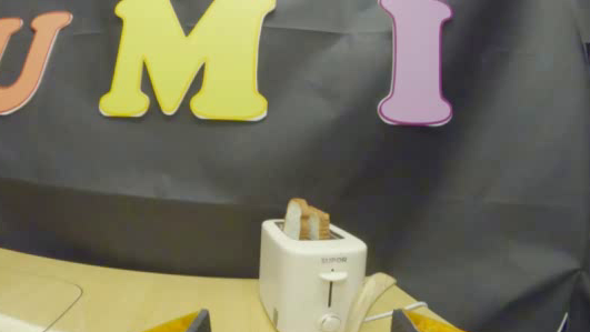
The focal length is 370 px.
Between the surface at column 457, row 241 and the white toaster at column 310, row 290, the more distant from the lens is the surface at column 457, row 241.
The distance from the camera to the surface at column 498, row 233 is 65.8 cm.
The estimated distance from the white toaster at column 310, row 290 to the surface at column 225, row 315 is 16.9 cm.
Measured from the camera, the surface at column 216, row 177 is 66.7 cm away.
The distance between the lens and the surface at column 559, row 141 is 63.4 cm.
